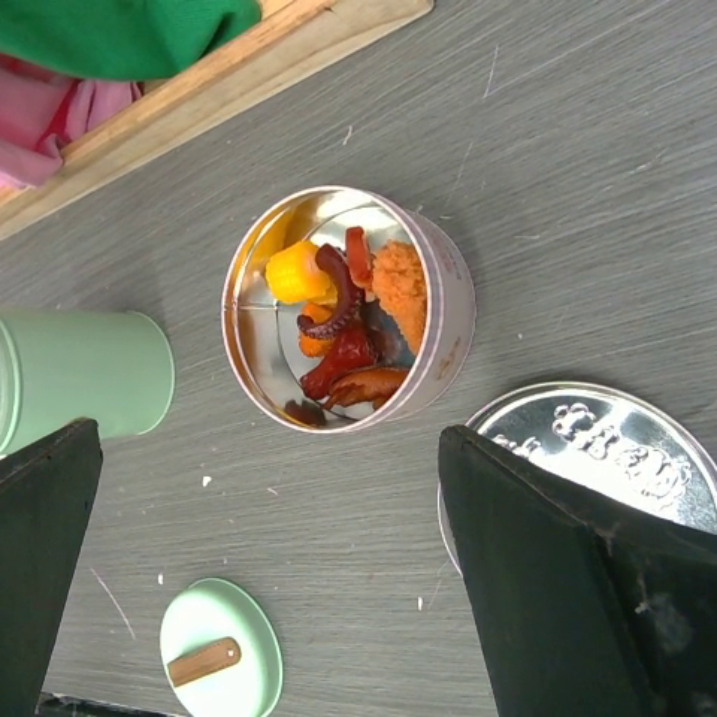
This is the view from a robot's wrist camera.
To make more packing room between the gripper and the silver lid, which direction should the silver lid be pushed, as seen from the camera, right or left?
right
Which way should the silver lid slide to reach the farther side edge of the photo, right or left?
left
